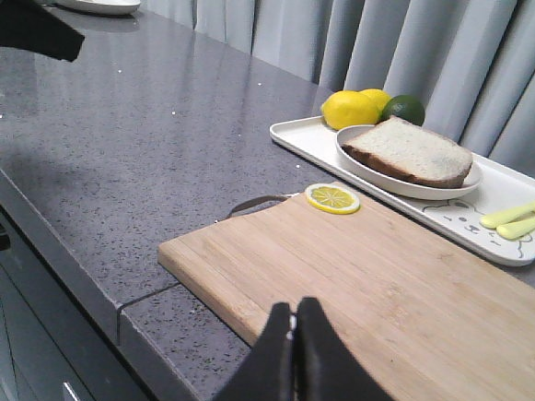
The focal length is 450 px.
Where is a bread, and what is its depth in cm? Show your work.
Position in the image: (396, 147)
Edge pixels: (361, 133), (465, 177)
Span in the image = √((465 - 361)² + (177 - 133)²) = 113 px
Real span ≈ 14.0 cm
Distance = focal length · real span / span in the image = 450 · 14.0 / 113 = 55.8 cm
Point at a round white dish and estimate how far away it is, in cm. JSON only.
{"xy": [388, 183], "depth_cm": 53.0}
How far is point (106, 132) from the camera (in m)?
0.558
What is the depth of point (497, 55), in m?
0.718
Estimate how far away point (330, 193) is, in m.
0.484
